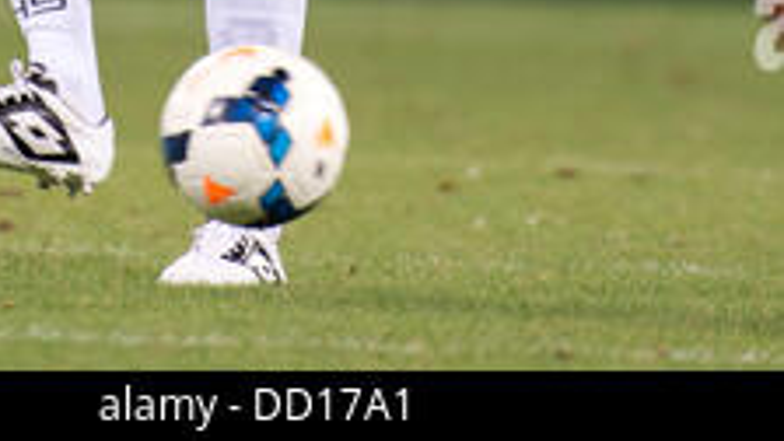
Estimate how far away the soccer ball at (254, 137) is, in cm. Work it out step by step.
Edges: (158, 135), (351, 135)
True span ≈ 29.3 cm
Span in pixels = 351 - 158 = 193 px
Focal length ≈ 7190 px
Depth = focal length * true span / span in pixels = 7190 * 29.3 / 193 = 1091.5 cm
